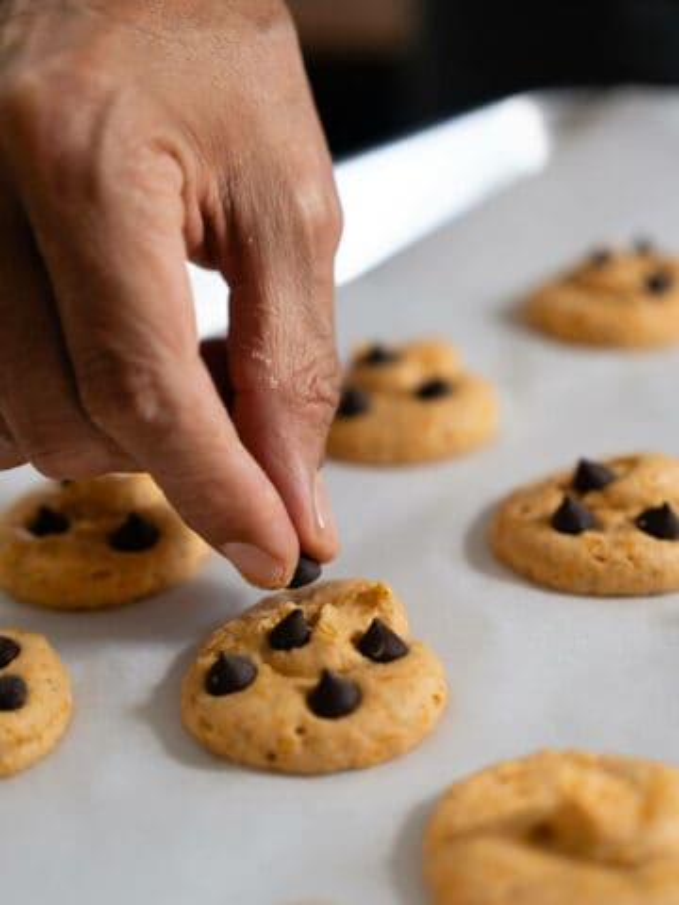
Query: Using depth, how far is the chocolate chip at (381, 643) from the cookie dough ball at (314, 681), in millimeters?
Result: Somewhere around 16 millimeters.
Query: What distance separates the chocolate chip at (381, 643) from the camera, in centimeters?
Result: It's about 41 centimeters away.
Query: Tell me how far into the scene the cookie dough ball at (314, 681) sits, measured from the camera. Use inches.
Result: The cookie dough ball at (314, 681) sits about 16 inches away.
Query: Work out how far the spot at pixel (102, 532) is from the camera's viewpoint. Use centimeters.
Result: The camera is 46 centimeters from the spot at pixel (102, 532).
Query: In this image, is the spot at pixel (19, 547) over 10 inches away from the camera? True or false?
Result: true
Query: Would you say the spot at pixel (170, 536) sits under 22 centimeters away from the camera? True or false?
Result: false
